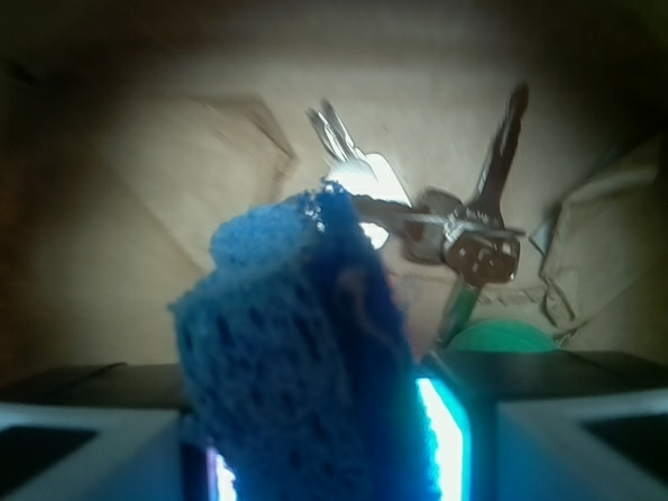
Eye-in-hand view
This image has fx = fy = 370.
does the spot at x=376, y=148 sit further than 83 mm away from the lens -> Yes.
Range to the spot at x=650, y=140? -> 121 mm.
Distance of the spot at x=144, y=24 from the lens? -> 119 mm.
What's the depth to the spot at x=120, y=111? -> 130 mm.
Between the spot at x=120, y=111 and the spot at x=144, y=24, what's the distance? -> 32 mm.
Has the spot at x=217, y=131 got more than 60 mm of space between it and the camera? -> Yes.
